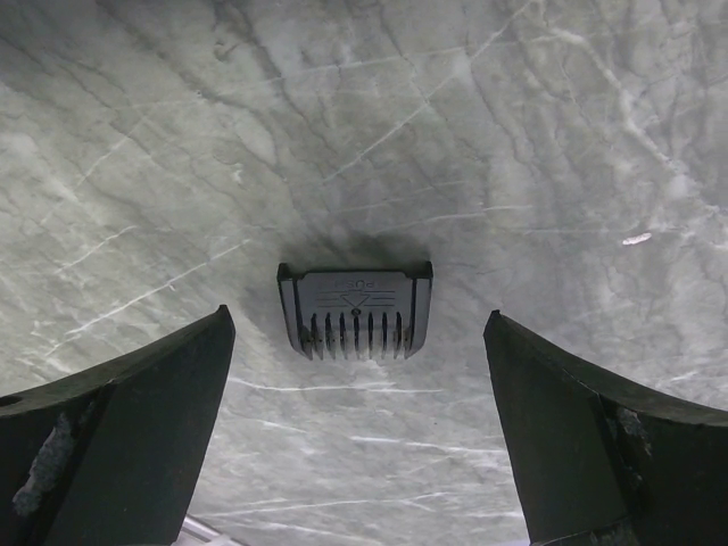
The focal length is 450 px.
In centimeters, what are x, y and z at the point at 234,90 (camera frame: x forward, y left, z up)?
(11.1, 3.4, 4.5)

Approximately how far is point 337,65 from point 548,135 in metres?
0.06

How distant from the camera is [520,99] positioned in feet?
0.37

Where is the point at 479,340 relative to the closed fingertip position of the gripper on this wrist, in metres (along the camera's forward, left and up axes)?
(0.027, -0.047, -0.009)

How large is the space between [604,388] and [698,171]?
8.4 cm

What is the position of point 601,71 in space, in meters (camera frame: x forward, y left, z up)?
(0.109, -0.056, 0.049)

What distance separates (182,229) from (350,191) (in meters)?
0.05

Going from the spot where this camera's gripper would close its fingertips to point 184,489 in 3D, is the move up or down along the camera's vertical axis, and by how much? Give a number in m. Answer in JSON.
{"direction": "down", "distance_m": 0.038}

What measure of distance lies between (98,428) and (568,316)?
0.15m

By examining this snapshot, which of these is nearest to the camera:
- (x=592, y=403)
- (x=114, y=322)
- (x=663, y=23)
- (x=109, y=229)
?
(x=592, y=403)

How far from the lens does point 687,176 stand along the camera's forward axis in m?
0.13

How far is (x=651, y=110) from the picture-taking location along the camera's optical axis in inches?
4.58

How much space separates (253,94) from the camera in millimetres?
112

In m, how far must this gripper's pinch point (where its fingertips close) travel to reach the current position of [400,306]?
0.02

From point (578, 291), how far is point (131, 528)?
0.485ft

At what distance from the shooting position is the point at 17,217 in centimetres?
13.5

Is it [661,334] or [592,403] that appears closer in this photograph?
[592,403]

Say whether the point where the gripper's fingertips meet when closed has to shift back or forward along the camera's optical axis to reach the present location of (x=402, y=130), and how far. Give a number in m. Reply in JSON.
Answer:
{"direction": "back", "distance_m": 0.030}

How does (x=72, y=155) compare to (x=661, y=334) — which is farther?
(x=661, y=334)

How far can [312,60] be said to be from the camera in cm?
10.7

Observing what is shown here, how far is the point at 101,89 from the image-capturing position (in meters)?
0.11

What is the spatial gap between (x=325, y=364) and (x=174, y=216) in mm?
84

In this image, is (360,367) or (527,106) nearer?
(527,106)

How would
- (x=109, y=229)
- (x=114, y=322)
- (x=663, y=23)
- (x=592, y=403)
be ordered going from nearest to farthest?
(x=592, y=403)
(x=663, y=23)
(x=109, y=229)
(x=114, y=322)

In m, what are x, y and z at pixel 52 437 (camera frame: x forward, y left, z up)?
(0.068, 0.049, -0.026)

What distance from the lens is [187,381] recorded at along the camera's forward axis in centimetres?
11.5

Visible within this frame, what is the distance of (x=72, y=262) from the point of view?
14.7cm
